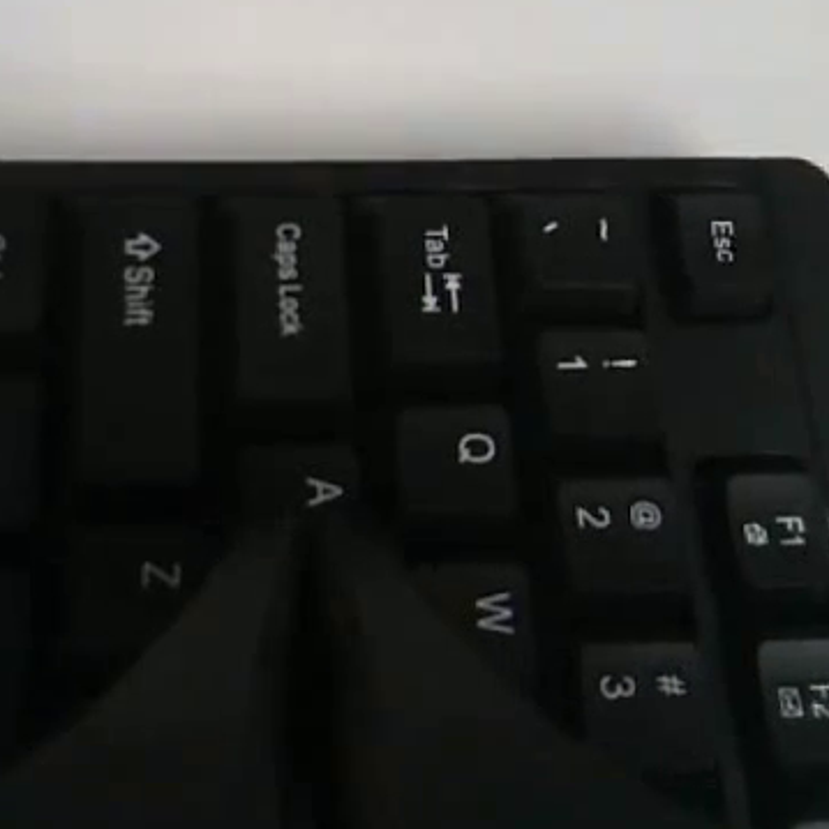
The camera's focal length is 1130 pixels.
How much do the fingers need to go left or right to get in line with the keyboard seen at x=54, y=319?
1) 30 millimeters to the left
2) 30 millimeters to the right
1
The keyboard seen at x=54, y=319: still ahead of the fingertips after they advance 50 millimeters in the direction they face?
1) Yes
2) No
2
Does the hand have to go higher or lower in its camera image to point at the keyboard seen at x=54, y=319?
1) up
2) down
1
